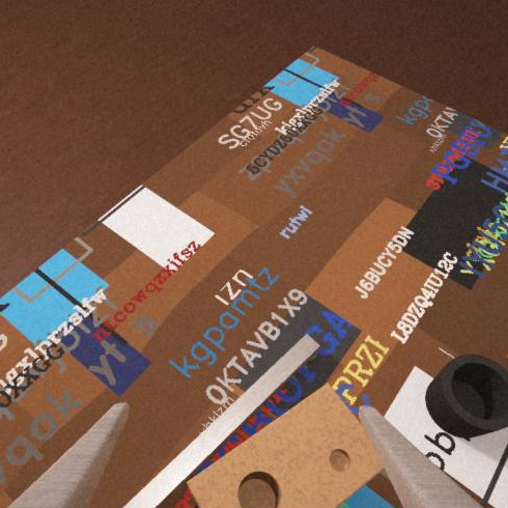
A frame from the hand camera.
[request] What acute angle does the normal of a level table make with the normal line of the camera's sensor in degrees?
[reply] 35
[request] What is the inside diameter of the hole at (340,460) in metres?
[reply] 0.008
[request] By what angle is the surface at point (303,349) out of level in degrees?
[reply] 0
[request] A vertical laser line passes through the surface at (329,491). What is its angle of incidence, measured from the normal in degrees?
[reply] 0
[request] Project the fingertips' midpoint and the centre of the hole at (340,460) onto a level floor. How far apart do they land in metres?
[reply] 0.040
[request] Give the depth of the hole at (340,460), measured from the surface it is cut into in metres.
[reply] 0.004
